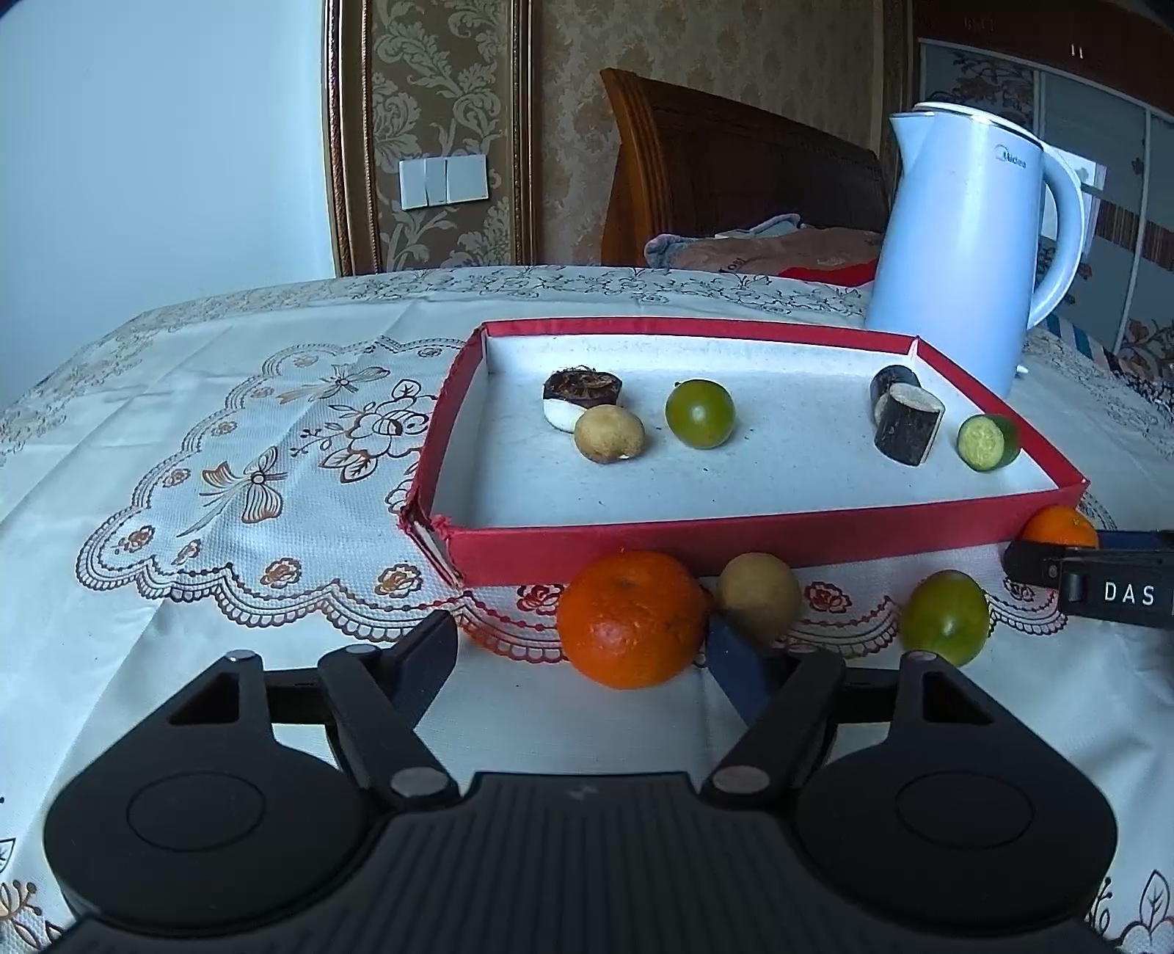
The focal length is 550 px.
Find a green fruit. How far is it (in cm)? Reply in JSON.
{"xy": [699, 413], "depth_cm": 25.5}
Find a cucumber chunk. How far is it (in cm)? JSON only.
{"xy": [987, 442], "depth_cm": 24.9}
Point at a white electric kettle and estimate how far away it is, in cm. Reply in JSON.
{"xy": [969, 257], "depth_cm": 31.5}
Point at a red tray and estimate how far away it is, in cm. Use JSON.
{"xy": [734, 540], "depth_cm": 18.0}
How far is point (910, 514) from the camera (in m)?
0.186
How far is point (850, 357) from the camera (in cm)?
34.4
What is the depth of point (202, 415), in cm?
30.4
